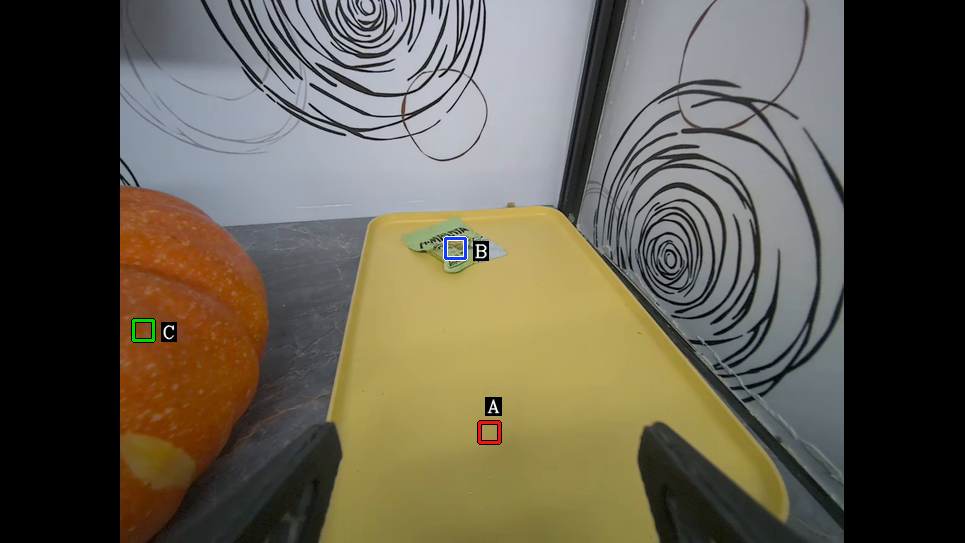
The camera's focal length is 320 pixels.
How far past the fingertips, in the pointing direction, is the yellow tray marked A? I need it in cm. 7.7 centimeters.
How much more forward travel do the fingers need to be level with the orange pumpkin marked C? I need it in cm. 3.5 centimeters.
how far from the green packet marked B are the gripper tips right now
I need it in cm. It's 28.8 centimeters.
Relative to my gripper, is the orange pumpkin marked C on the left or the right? Should be left.
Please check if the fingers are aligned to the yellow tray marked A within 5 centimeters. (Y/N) N
